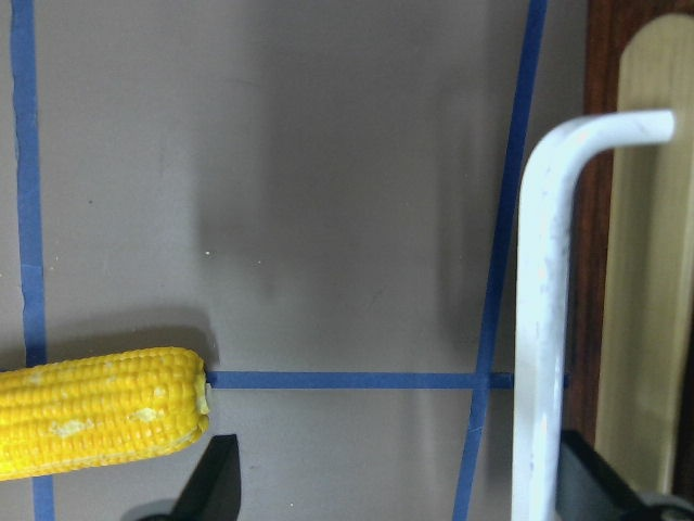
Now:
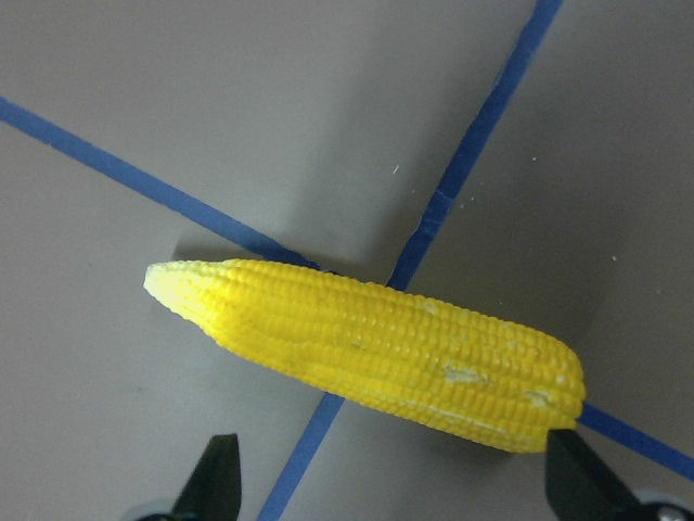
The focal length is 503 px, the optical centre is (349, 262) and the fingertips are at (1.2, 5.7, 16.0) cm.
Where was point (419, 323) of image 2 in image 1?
[22, 401]
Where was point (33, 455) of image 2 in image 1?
out of view
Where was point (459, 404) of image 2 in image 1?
[84, 449]
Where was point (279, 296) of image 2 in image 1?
out of view
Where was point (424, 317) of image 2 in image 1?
[26, 393]
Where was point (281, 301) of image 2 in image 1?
out of view
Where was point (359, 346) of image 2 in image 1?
out of view
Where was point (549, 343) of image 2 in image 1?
[151, 360]
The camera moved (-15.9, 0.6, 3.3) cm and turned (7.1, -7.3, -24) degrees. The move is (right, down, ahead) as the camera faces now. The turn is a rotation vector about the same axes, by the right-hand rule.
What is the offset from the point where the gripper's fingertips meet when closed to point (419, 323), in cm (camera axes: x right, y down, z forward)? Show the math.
In image 1: (22, 401)
Lens distortion: small
Without the rotation = (22, 401) rotated by (-7.1, 7.3, 24) degrees = (60, 328)
Parallax in x = 60 - 419 = -359 px
Pixels from centre = 60 - 349 = -289 px
Depth = (focal length * move right - pixels from centre * move ahead) / parallax = (503 * (-15.9) - (-289) * 3.3) / (-359) = (-7997.7 - (-953.7)) / (-359) = -7044 / (-359) = 19.6 cm
Right of the camera = (x - centre x) * depth / focal length = (419 - 349) * 19.6 / 503 = 2.7 cm
Down from the camera = (y - centre y) * depth / focal length = (323 - 262) * 19.6 / 503 = 2.4 cm
From the fingertips = (right, down, depth) - fingertips = (2.7, 2.4, 19.6) - (1.2, 5.7, 16.0) = (1.5, -3.3, 3.6) cm
Between the fingers? no
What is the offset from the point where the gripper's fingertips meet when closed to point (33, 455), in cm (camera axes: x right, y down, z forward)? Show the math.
In image 1: out of view, so can't triangulate
Depth: about 25.2 cm
Right of the camera: about -16.0 cm
Down from the camera: about 9.7 cm
From the fingertips = (right, down, depth) - fingertips = (-16.0, 9.7, 25.2) - (1.2, 5.7, 16.0) = (-17.2, 4.0, 9.2) cm
Between the fingers? no
